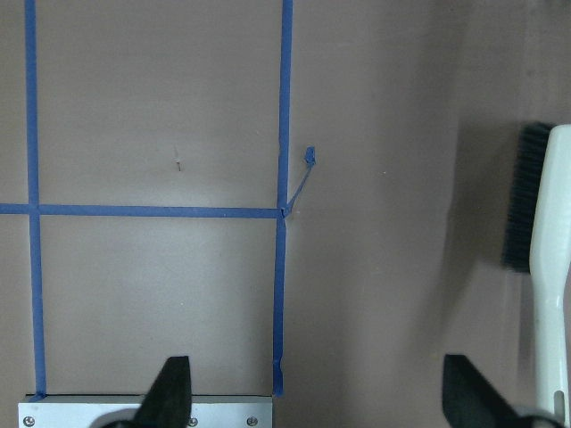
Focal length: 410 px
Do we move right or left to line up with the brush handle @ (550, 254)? right
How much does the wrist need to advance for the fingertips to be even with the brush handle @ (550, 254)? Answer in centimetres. 21.4
